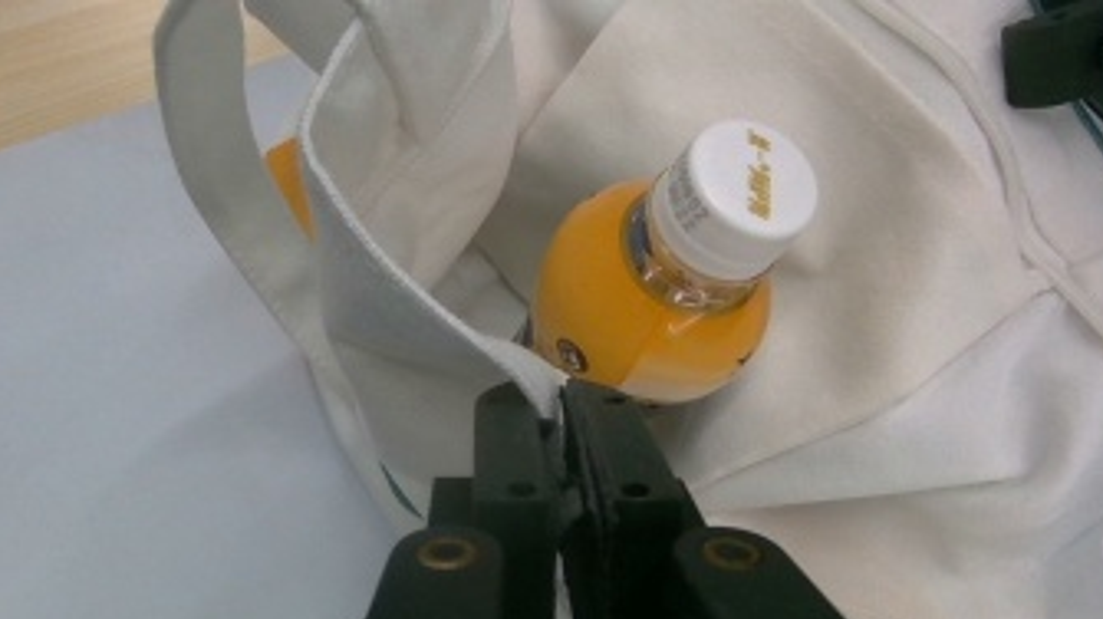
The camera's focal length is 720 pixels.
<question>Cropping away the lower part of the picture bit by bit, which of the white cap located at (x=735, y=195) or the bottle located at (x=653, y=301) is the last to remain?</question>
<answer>the white cap</answer>
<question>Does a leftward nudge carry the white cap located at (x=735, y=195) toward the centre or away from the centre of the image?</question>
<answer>toward the centre</answer>
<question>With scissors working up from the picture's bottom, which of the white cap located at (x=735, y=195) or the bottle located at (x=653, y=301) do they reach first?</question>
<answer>the bottle</answer>
